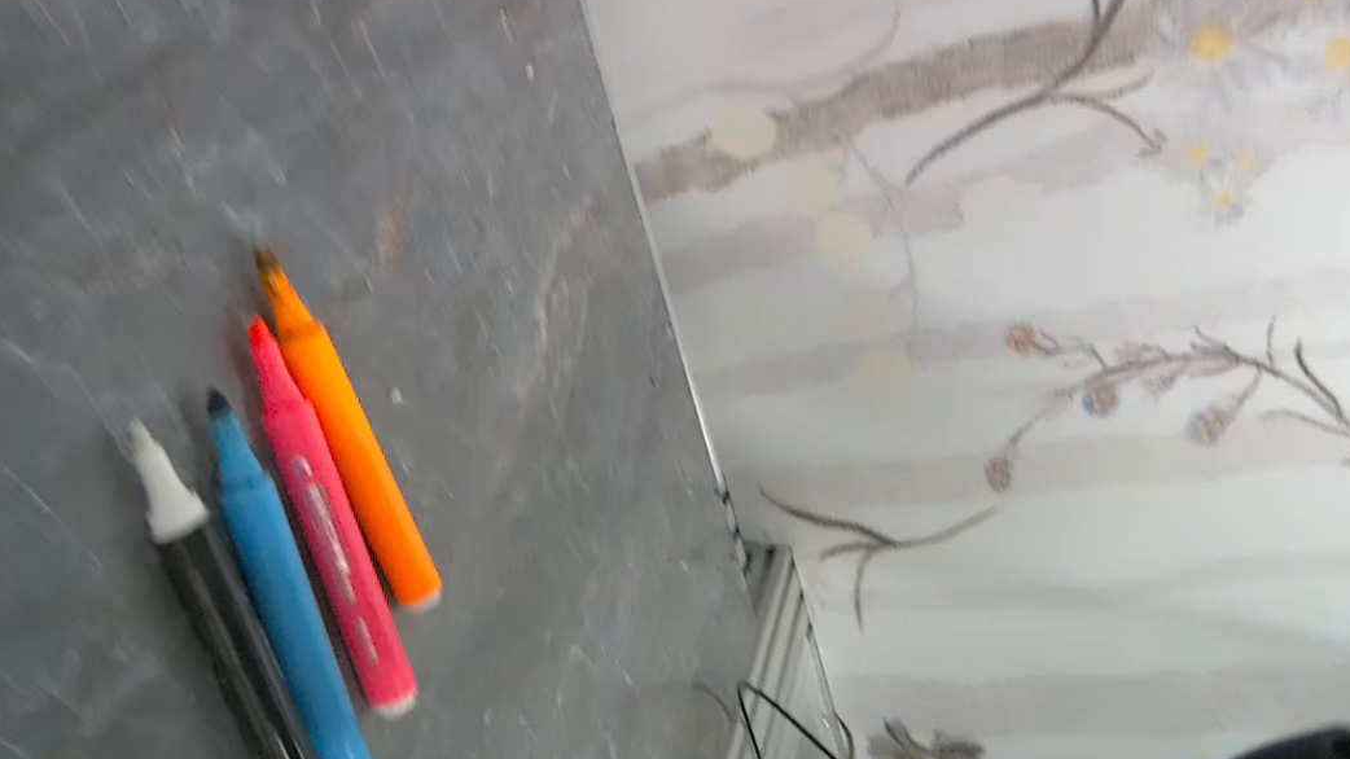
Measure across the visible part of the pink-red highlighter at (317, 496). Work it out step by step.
Actual size ≈ 12.2 cm
Edges: (252, 318), (399, 716)
Size in pixels = sqrt((399 - 252)^2 + (716 - 318)^2) = 424 px
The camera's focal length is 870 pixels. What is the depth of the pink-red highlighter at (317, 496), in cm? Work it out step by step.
Depth = focal length * actual size / size in pixels = 870 * 12.2 / 424 = 25.0 cm
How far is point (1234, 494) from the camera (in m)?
0.57
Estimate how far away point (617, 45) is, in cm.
60.8
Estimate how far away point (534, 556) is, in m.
0.38
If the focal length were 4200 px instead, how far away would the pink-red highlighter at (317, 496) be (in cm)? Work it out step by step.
Depth = focal length * actual size / size in pixels = 4200 * 12.2 / 424 = 120.8 cm
